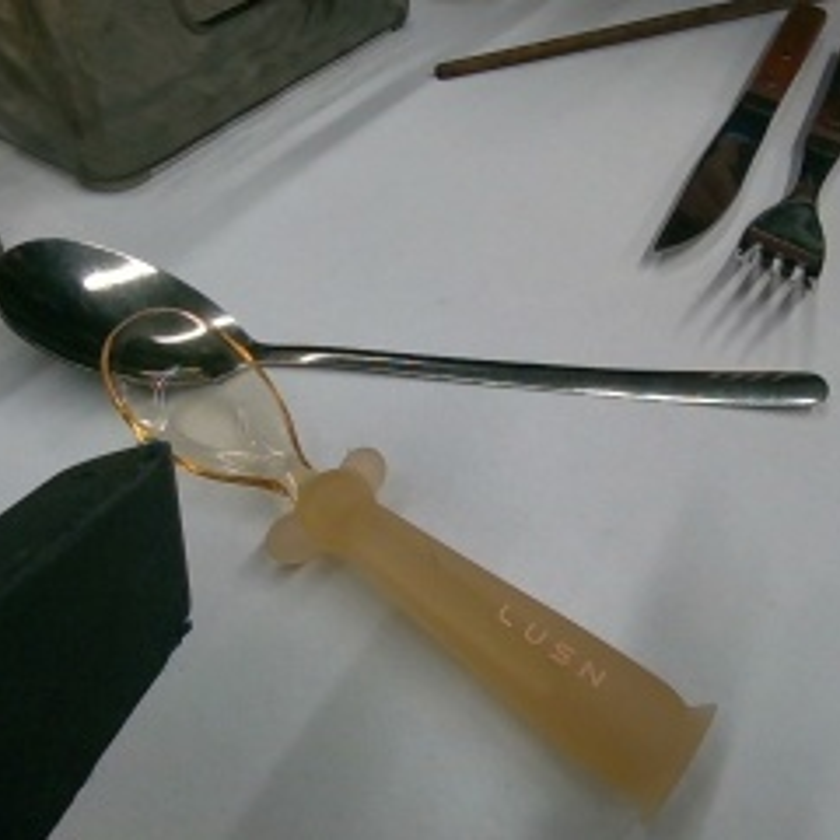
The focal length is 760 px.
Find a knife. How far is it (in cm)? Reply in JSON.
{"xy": [715, 180], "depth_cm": 23.8}
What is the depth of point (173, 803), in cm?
11.4
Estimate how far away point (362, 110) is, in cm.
24.4
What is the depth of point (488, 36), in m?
0.291
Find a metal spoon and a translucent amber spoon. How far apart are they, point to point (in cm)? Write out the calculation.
Metal spoon: at (71, 288), depth ≈ 15.2 cm
Translucent amber spoon: at (596, 705), depth ≈ 11.5 cm
Difference across the image ≈ 12.2 cm
Depth difference = 15.2 − 11.5 = 3.7 cm
Distance = √(difference across the image² + depth difference²) = √(12.2² + 3.7²) = 12.7 cm
